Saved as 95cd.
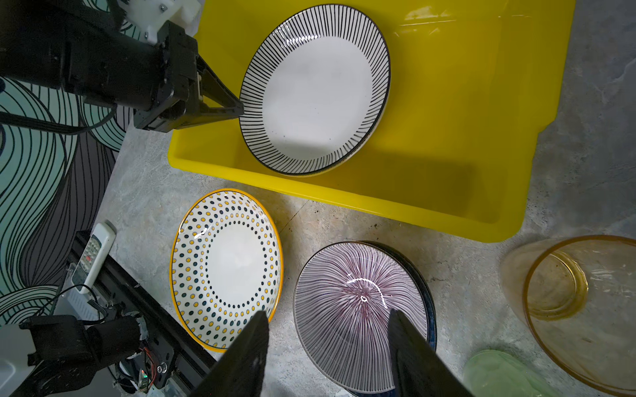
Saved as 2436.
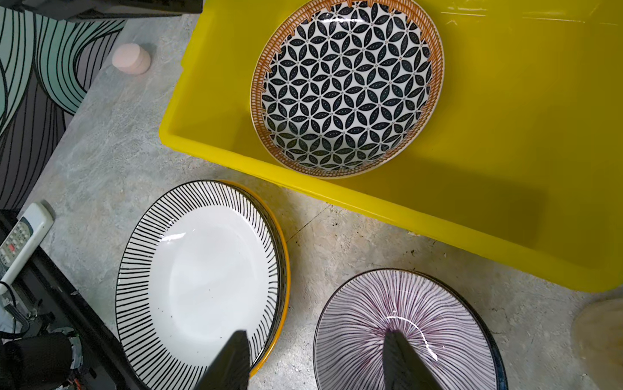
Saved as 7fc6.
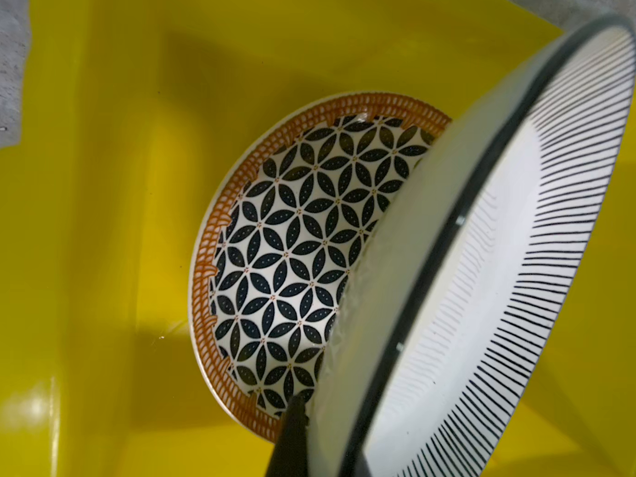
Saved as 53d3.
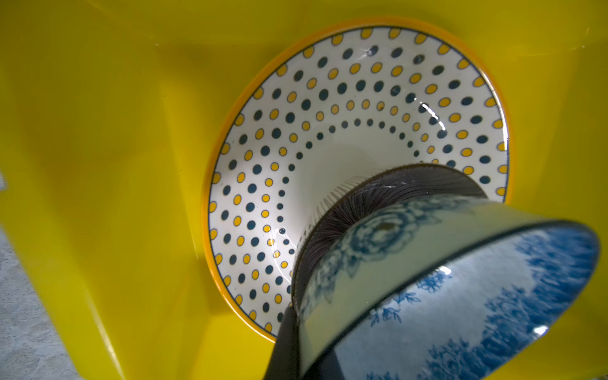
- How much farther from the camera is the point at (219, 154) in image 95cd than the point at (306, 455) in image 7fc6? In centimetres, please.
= 27
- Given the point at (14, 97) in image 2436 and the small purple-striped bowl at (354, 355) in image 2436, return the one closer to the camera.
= small purple-striped bowl at (354, 355) in image 2436
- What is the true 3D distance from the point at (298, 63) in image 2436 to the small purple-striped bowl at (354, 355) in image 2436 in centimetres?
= 29
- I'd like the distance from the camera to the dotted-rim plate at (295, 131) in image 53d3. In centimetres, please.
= 13
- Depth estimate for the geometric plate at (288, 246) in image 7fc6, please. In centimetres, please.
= 19
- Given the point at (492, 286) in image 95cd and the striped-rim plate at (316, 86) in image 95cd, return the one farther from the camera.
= striped-rim plate at (316, 86) in image 95cd
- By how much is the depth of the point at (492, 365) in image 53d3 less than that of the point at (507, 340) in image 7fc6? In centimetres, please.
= 9
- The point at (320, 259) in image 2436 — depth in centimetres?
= 31
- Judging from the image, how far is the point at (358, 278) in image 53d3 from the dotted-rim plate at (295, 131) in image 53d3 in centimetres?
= 9
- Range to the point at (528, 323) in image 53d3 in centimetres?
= 10
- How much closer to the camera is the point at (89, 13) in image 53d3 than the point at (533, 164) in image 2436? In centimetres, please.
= 16
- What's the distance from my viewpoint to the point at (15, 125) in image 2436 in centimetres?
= 48
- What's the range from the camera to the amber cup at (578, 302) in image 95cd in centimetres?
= 20
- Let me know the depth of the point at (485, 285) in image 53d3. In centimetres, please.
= 11
